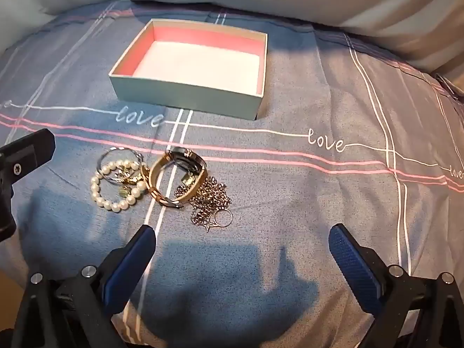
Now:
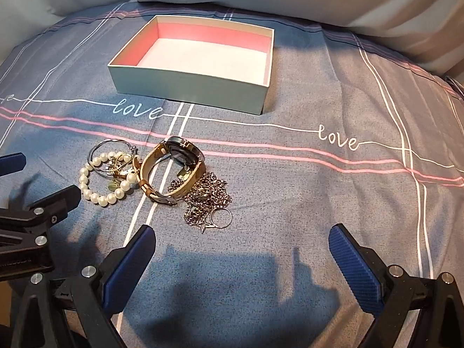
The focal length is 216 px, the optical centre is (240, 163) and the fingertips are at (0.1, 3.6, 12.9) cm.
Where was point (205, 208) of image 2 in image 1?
[209, 210]
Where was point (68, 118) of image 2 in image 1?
[71, 126]
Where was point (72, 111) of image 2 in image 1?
[75, 119]
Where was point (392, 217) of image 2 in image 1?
[374, 214]
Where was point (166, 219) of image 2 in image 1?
[175, 221]
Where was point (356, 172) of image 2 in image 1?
[342, 173]
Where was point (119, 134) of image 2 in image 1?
[124, 142]
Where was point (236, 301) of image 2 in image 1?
[239, 289]
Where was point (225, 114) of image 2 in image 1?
[222, 120]
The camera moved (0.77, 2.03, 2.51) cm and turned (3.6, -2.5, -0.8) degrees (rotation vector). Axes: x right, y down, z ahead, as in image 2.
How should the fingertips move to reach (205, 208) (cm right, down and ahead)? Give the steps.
Same point in image 1: (209, 210)
Lens distortion: small
Without the rotation = (209, 210) rotated by (-3.6, 2.5, 0.8) degrees = (217, 224)
Shift in y = 224 − 208 = 16 px
Pixels from centre = 224 − 163 = 61 px
Depth = (focal length × move down − pixels from centre × move ahead) / shift = (216 × 2.03 − 61 × 2.51) / 16 = (438.48 − 153.11) / 16 = 285.37 / 16 = 17.8 cm
Right of the camera = (x − centre x) × depth / focal length = (205 − 240) × 17.8 / 216 = -2.9 cm
Down from the camera = (y − centre y) × depth / focal length = (208 − 163) × 17.8 / 216 = 3.7 cm
From the fingertips = (right, down, depth) − fingertips = (-2.9, 3.7, 17.8) − (0.1, 3.6, 12.9) = (-3.0, 0.1, 4.9) cm
Between the fingers? no
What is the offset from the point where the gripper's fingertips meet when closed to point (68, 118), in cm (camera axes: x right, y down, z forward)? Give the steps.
Same point in image 1: (71, 126)
Lens distortion: too large to triangulate
Depth ≈ 21.5 cm
Right of the camera ≈ -23.0 cm
Down from the camera ≈ -6.0 cm
From the fingertips = (right, down, depth) − fingertips = (-23.0, -6.0, 21.5) − (0.1, 3.6, 12.9) = (-23.1, -9.6, 8.6) cm
Between the fingers? no
